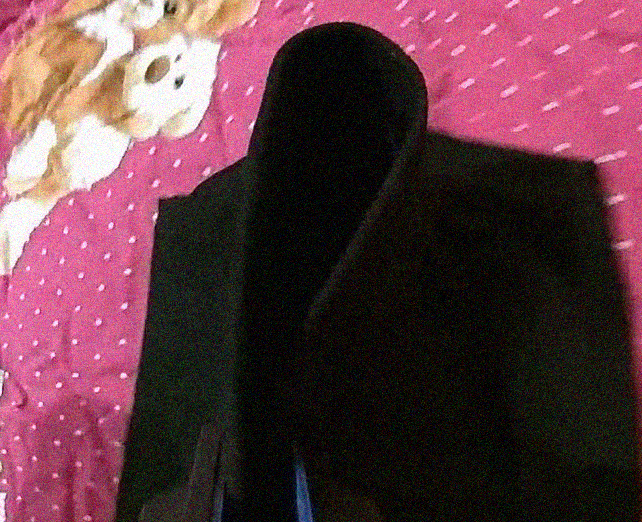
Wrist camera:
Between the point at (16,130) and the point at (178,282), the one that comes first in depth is the point at (178,282).
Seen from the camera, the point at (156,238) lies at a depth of 29.3 centimetres.
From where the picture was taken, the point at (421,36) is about 27.2 centimetres away.
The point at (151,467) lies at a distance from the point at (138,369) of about 5.1 centimetres.
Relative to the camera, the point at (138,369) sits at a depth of 28.2 centimetres.
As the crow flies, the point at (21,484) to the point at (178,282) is 17.3 centimetres.
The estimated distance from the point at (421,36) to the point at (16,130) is 30.8 centimetres.
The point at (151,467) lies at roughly 26.1 centimetres from the camera.
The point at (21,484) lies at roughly 30.4 centimetres from the camera.
